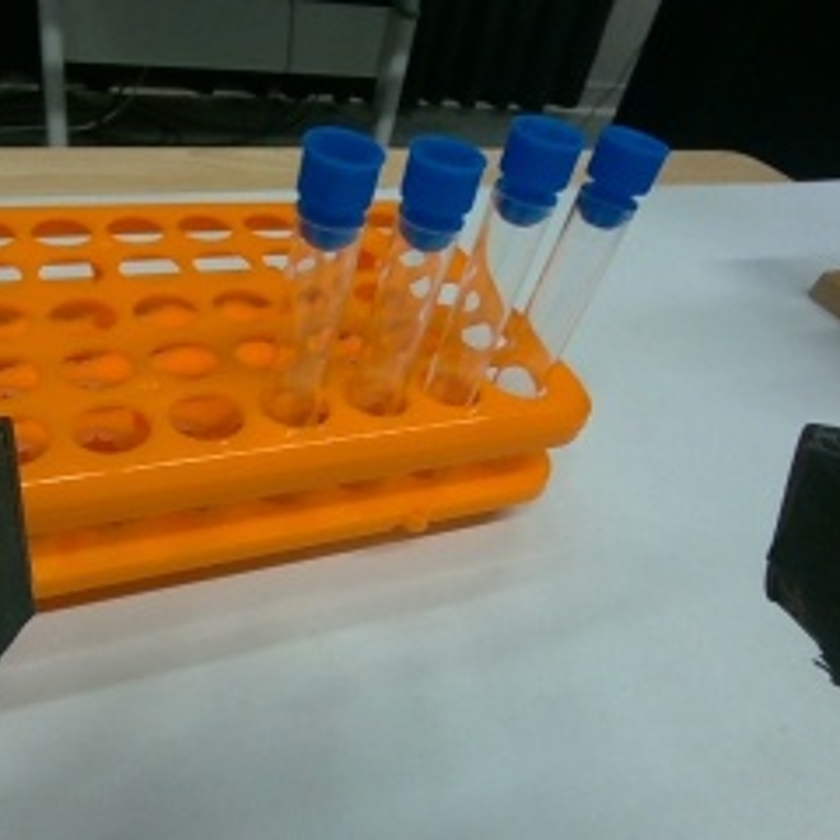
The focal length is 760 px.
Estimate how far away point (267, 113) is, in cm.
208.8
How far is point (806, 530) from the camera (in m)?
0.078
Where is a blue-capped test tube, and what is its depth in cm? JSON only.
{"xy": [446, 162], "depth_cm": 15.6}
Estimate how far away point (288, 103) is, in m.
2.165
